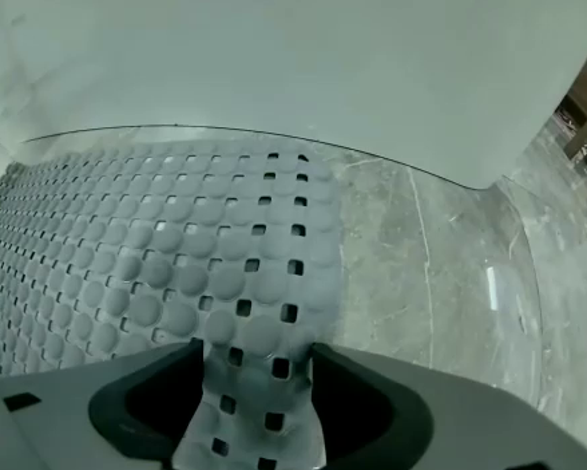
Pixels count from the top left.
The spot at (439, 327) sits 14.0 centimeters from the camera.
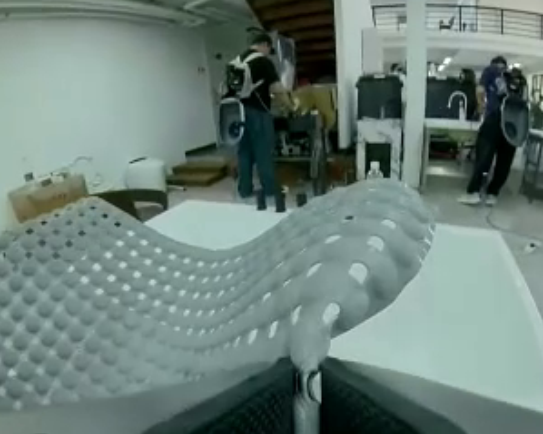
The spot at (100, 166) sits 330.0 centimeters from the camera.
